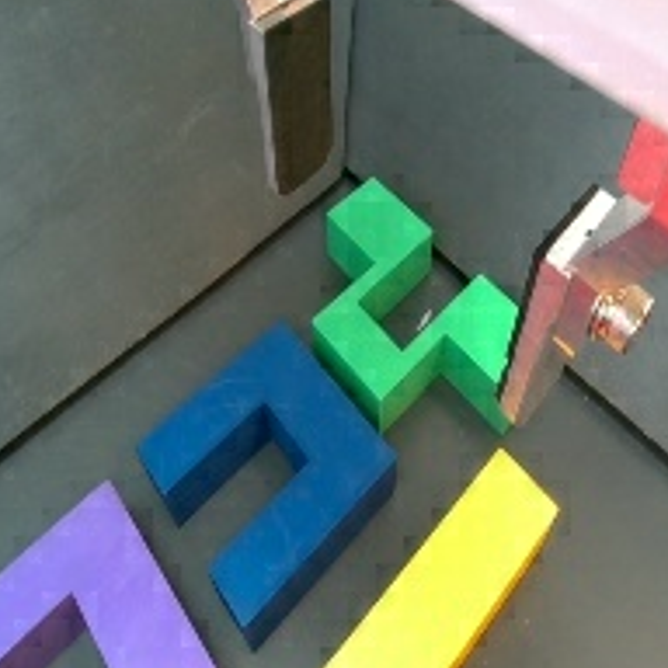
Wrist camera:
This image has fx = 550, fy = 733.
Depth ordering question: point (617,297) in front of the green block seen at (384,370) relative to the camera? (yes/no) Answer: Yes.
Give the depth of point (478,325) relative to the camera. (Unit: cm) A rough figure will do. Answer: Depth: 33 centimeters.
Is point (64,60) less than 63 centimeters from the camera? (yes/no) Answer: Yes.
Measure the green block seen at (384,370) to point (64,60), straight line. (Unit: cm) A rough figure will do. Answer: 24 centimeters or so.
